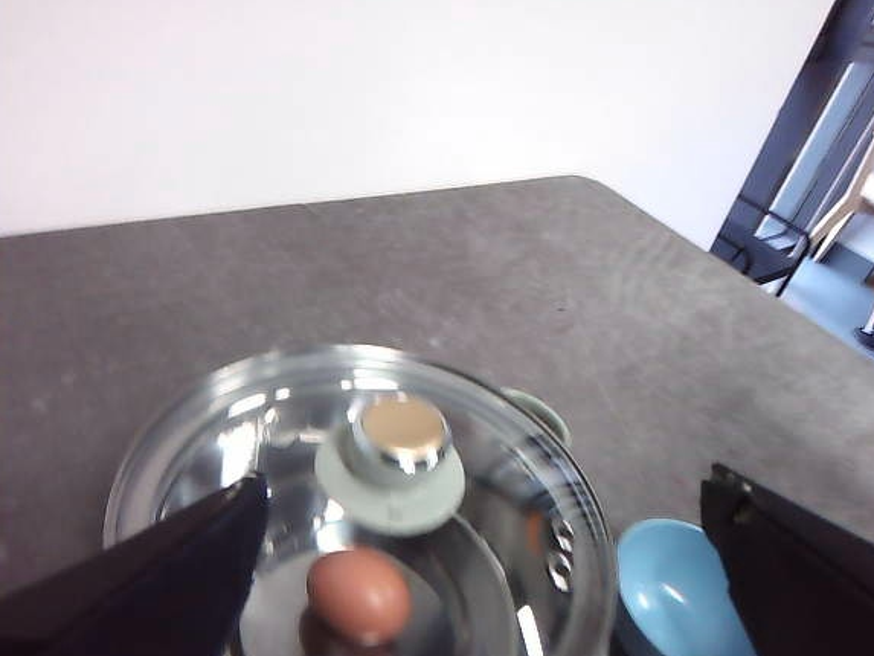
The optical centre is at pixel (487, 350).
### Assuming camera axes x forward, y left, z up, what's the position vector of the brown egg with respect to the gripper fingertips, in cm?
(23.1, 6.7, -10.1)

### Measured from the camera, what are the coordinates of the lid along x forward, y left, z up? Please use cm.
(30.1, 4.6, -4.3)

